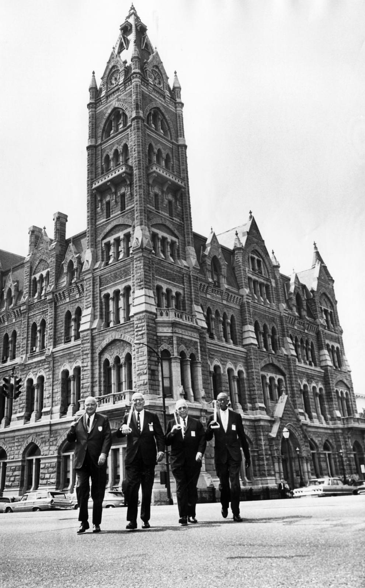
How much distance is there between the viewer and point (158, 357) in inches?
1086

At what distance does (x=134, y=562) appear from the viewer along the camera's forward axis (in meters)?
4.76

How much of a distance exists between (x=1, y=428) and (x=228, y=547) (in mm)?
33849

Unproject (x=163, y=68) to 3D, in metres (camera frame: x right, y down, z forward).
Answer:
(-1.54, -17.92, 41.47)

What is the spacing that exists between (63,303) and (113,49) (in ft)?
69.4

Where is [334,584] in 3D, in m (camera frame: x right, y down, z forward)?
(1.02, 1.95, 3.52)

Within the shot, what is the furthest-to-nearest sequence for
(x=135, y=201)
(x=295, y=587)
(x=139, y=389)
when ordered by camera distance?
(x=135, y=201) → (x=139, y=389) → (x=295, y=587)

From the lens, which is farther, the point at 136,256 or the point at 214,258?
the point at 214,258

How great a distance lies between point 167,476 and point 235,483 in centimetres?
1690

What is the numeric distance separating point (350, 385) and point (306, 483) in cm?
1480

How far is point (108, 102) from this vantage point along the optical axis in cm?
3928

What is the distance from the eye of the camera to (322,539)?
17.5 feet

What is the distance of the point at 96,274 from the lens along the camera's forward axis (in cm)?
3388

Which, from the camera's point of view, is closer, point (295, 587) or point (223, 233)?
point (295, 587)

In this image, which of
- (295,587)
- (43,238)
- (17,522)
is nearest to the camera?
(295,587)

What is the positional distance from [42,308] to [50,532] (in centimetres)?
2966

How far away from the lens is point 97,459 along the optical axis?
324 inches

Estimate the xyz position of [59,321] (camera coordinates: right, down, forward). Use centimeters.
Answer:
(-837, 185, 3559)

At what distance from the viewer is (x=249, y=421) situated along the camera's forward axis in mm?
35125

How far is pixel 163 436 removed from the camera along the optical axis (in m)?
8.57

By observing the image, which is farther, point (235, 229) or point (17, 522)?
point (235, 229)

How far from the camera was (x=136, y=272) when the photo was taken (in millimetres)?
31266

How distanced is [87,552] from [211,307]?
3063cm
